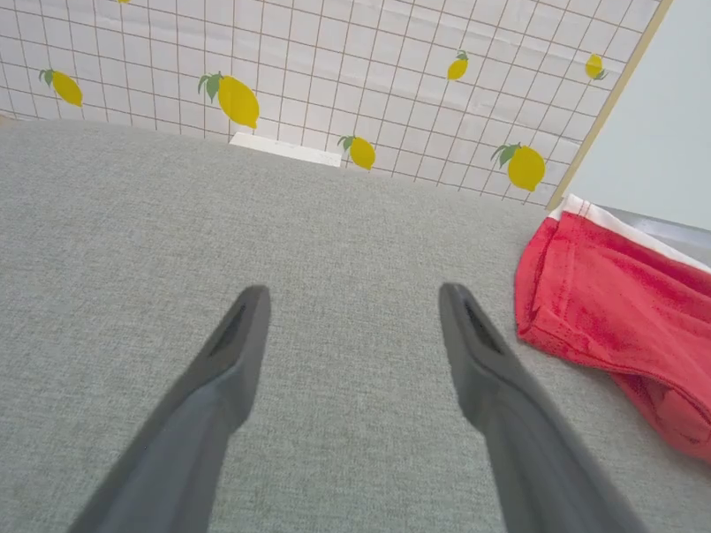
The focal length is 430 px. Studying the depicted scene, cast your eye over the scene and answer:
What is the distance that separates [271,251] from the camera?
0.824 ft

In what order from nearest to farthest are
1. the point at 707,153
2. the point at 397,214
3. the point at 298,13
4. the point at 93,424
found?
the point at 93,424
the point at 397,214
the point at 298,13
the point at 707,153

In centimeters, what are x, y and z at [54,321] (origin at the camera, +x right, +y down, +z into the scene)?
(-13.6, 2.5, 18.7)

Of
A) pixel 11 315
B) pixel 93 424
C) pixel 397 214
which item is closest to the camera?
pixel 93 424

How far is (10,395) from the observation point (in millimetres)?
158

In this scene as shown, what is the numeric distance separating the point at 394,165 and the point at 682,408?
2.433ft

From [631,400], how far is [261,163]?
297 mm

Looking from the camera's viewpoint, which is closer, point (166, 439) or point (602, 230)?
point (166, 439)

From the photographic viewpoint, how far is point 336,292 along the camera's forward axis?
0.23 m

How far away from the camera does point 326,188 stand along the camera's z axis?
332mm

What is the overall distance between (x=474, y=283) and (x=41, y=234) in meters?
0.25

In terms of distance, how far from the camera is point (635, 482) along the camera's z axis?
186mm

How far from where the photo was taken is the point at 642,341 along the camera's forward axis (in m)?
0.22

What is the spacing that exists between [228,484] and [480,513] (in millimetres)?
94

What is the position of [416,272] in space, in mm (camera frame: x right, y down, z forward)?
(37, 3, 265)

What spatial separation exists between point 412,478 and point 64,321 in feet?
0.54

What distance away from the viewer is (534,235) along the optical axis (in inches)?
12.45

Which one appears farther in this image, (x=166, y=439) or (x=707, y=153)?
(x=707, y=153)

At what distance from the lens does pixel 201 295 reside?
21.5 cm

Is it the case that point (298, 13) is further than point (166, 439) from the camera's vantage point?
Yes

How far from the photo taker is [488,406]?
7.9cm

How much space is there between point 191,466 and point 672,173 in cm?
131.7

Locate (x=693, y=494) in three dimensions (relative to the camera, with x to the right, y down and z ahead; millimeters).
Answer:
(148, 100, 187)
